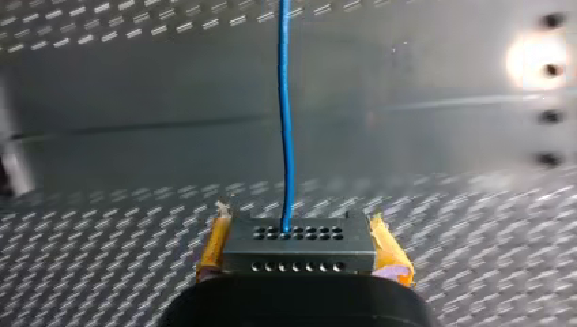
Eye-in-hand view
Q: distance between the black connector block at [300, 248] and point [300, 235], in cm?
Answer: 0.8 centimetres
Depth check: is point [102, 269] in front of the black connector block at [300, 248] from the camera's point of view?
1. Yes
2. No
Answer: 2
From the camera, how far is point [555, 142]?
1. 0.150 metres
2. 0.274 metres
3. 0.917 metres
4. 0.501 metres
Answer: 2
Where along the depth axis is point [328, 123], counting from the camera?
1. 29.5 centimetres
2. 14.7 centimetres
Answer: 1
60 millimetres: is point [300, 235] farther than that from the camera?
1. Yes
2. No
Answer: 1
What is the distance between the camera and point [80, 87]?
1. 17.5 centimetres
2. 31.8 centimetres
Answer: 2
